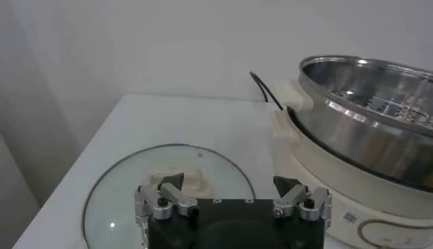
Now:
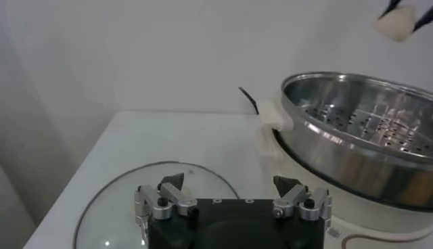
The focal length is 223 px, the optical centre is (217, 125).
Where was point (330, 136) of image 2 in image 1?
[353, 114]
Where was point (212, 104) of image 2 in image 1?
[221, 90]
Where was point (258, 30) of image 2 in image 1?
[273, 14]
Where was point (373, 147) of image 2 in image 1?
[400, 124]
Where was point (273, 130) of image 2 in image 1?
[289, 112]
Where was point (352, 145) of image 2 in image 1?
[376, 123]
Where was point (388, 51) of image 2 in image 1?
[405, 41]
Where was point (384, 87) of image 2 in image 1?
[405, 73]
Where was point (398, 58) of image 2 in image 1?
[416, 49]
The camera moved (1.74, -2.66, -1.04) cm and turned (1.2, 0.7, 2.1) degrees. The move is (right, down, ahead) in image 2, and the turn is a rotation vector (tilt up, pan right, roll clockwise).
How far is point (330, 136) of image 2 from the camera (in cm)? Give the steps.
In image 1: (353, 114)
Lens distortion: small
Corrected for the turn = (353, 114) rotated by (-1.2, -0.7, -2.1) degrees = (349, 114)
Disparity in y = 114 - 136 = -22 px
Pixels from centre = 114 - 125 = -11 px
Depth = (focal length * move down - pixels from centre * move ahead) / disparity = (223 * (-2.66) - (-11) * (-1.04)) / (-22) = (-593.18 - 11.44) / (-22) = -604.62 / (-22) = 27.5 cm
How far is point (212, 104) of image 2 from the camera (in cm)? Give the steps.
In image 1: (221, 90)
Lens distortion: small
Corrected for the turn = (221, 90) rotated by (-1.2, -0.7, -2.1) degrees = (217, 95)
Disparity in y = 95 - 104 = -9 px, too small to triangulate
Depth by eye ~ 70.0 cm
